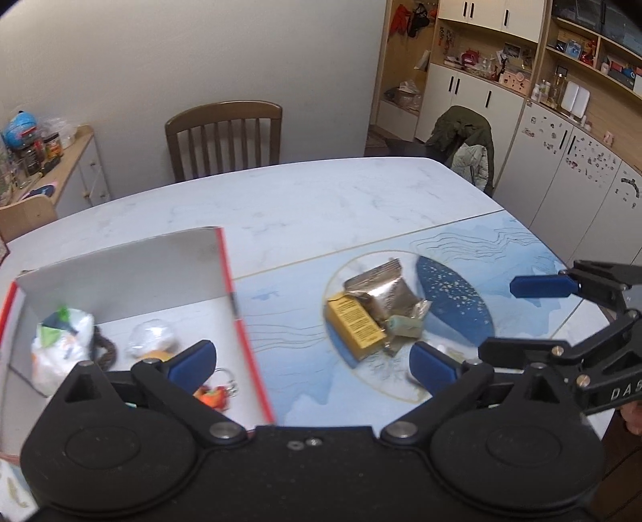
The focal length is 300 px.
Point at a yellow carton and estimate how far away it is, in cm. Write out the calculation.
Location: (348, 318)
Edge pixels: (339, 335), (368, 314)
Size in pixels = √((368 − 339)² + (335 − 314)²) = 36 px
Real size ≈ 3.9 cm
Depth = focal length × real size ÷ size in pixels = 300 × 3.9 ÷ 36 = 32.5 cm
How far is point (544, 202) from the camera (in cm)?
155.7
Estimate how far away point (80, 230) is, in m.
0.431
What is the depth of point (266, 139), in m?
1.096
